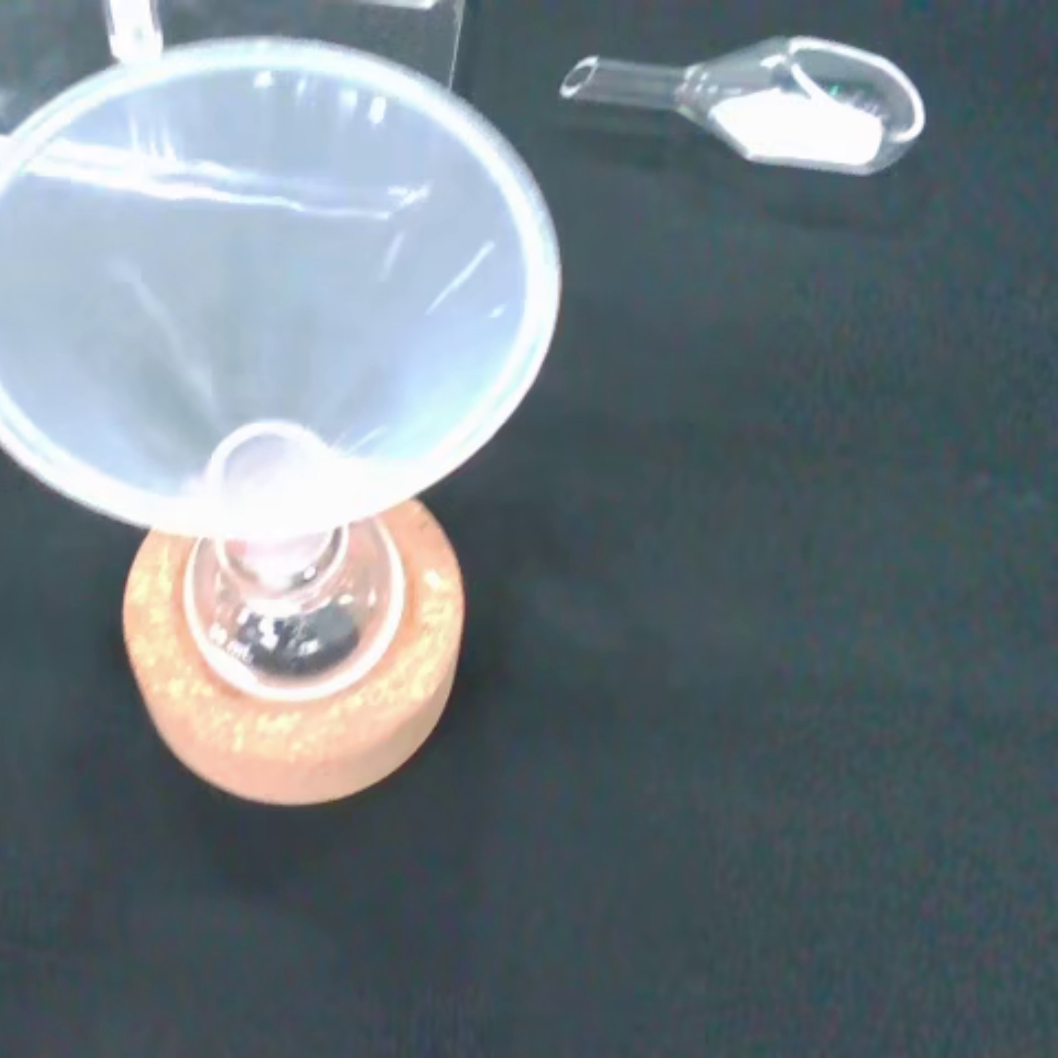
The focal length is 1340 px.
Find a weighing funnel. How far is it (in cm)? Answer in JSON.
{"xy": [770, 106], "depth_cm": 41.3}
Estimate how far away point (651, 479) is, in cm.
36.2
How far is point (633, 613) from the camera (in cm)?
34.3
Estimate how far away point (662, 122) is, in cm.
42.3
